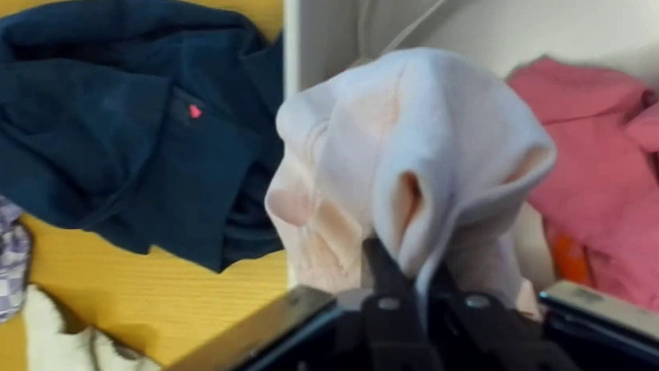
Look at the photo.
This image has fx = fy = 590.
The range from the camera to the cloth at 453,139 is 6.1 inches.
The range from the camera to pixel 34,259 is 20.0 inches.
The range from the camera to pixel 479,57 is 15.5 inches.
The range from the camera to pixel 124,226 is 15.9 inches.
